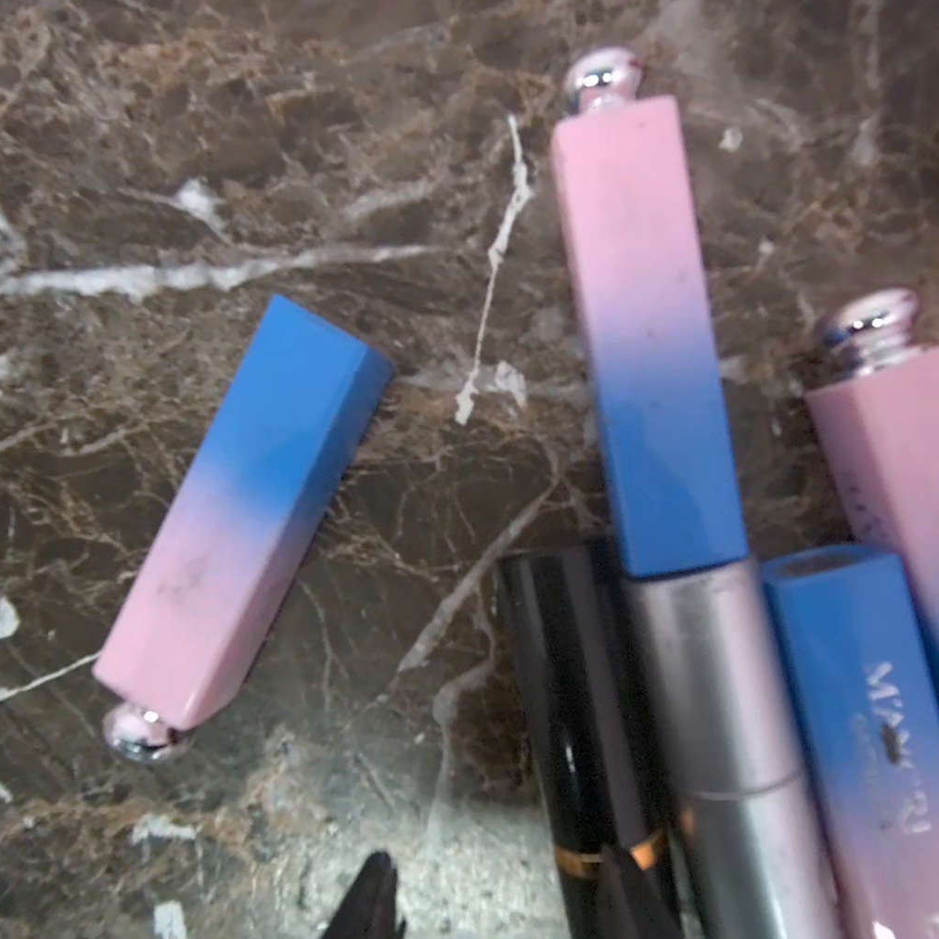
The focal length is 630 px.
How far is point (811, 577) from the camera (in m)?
0.098
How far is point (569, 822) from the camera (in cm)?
10.3
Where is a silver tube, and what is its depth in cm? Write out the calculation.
Pixel: (757, 861)
Opposite edges: (679, 822), (808, 793)
Span in the image = √((808 - 679)² + (822 - 793)²) = 132 px
Real span ≈ 2.0 cm
Distance = focal length × real span / span in the image = 630 × 2.0 / 132 = 9.5 cm
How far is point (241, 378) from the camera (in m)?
0.105
